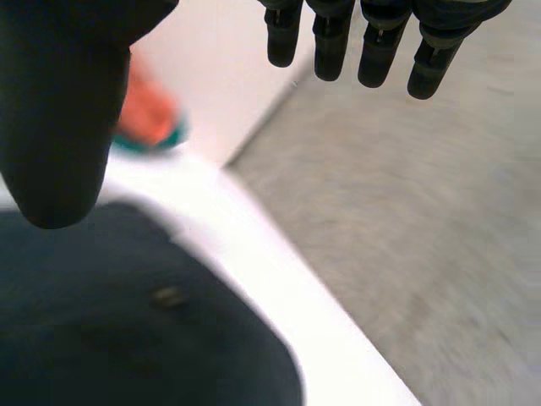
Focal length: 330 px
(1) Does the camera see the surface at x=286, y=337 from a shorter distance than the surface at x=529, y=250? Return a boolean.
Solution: True
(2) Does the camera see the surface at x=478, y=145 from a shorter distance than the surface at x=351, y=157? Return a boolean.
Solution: True
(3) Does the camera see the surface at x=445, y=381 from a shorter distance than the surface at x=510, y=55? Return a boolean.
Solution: True
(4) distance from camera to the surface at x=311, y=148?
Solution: About 810 millimeters
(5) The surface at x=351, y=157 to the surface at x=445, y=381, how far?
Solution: About 449 millimeters
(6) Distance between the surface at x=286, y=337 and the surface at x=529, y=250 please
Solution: About 403 millimeters
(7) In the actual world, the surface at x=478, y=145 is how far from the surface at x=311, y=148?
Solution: About 350 millimeters
